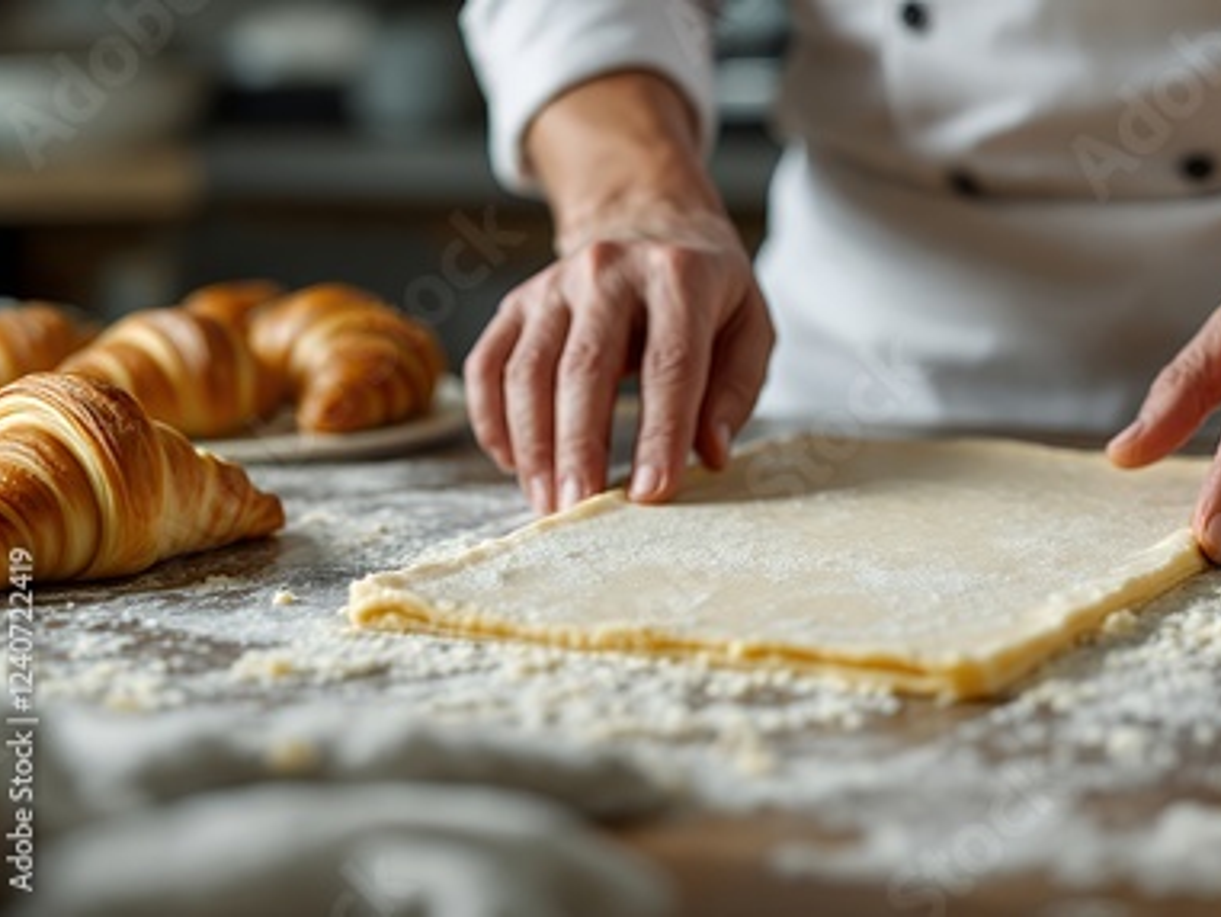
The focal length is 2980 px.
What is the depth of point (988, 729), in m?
1.039
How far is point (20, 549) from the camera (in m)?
1.196
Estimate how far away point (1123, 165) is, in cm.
152.2
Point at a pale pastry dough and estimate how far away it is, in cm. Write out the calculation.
Location: (831, 565)
Edges: (350, 597), (1190, 540)
Span in pixels = sqrt((1190 - 350)^2 + (597 - 540)^2) = 842 px
True span ≈ 34.0 cm
Depth = focal length * true span / span in pixels = 2980 * 34.0 / 842 = 120.3 cm
